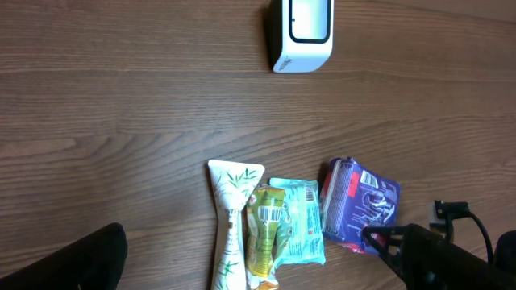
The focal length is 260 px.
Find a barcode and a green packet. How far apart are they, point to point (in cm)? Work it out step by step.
Barcode: pixel (269, 213), depth ~ 34.3 cm
Green packet: pixel (300, 244), depth ~ 37.1 cm
Offset in the image plane ~ 6.8 cm
Depth offset = 37.1 - 34.3 = 2.8 cm
Total distance = sqrt(offset in the image plane**2 + depth offset**2) = sqrt(6.8**2 + 2.8**2) = 7.4 cm
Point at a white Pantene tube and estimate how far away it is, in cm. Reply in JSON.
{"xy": [235, 176], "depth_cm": 36.5}
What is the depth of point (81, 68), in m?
0.339
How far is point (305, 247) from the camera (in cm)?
37.3
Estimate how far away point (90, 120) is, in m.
0.335
